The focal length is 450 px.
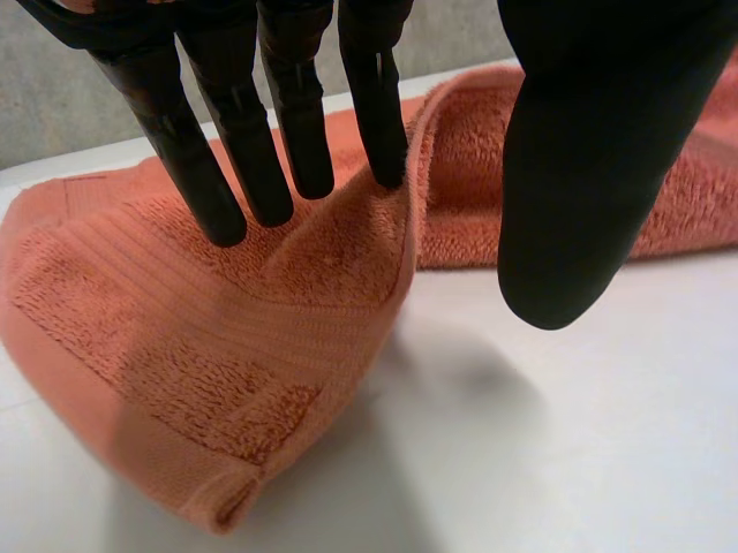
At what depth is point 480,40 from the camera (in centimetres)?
69.2

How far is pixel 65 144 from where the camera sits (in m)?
0.579

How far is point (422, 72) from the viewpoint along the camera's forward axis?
0.686 m

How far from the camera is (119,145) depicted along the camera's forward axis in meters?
0.581

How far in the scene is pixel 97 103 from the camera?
0.572 metres

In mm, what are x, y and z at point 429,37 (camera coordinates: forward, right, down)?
(666, 88, -361)

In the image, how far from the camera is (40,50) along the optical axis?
1.740ft

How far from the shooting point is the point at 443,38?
0.673 m

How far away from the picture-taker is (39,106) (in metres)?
0.554

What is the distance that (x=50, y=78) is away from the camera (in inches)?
21.47
